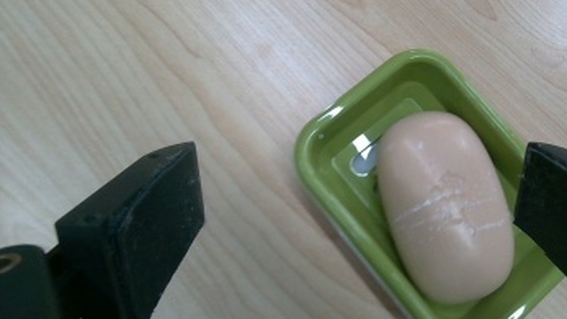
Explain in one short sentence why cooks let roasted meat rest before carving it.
Resting helps the meat keep its juices when it is cut.
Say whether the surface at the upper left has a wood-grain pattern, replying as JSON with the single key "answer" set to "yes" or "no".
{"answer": "yes"}
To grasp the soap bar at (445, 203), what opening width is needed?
Approximately 5.6 centimeters.
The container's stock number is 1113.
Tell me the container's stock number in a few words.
Stock number 1113
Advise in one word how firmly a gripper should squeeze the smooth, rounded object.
Gently
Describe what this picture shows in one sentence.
A smooth, pinkish-beige bar that looks like soap sits in a green dish, with black gripper fingers on either side of the view.
